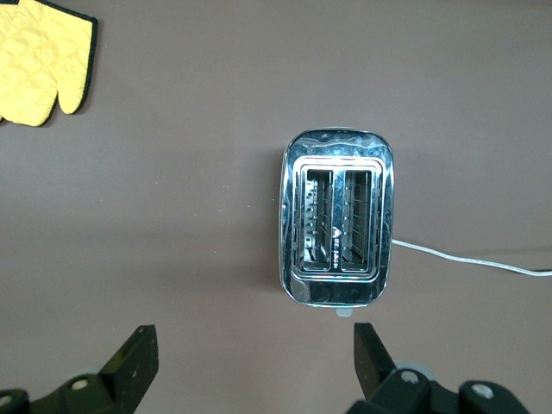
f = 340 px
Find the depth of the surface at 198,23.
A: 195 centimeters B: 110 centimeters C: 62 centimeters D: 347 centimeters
C
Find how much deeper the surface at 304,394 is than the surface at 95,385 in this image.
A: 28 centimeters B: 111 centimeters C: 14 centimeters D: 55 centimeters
D
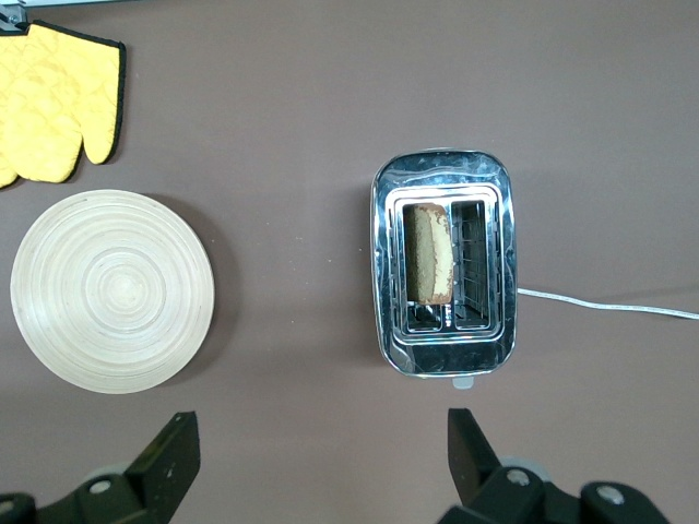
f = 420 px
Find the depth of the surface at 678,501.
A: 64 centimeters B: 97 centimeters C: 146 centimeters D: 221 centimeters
A
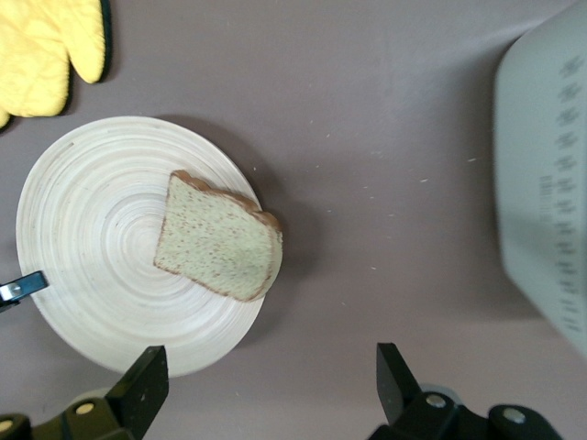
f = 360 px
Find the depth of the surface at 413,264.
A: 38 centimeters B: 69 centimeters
A
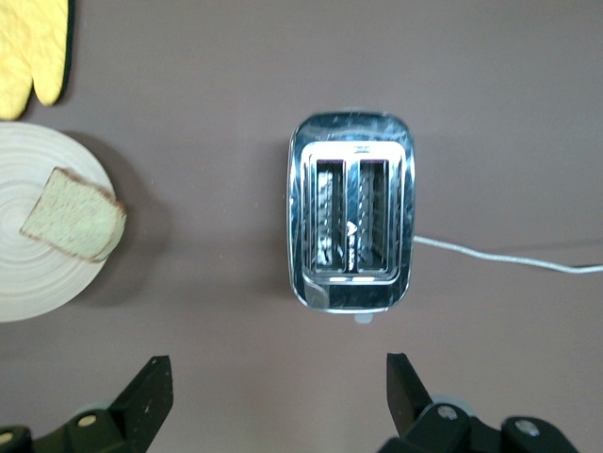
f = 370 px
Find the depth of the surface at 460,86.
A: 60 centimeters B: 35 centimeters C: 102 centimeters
A
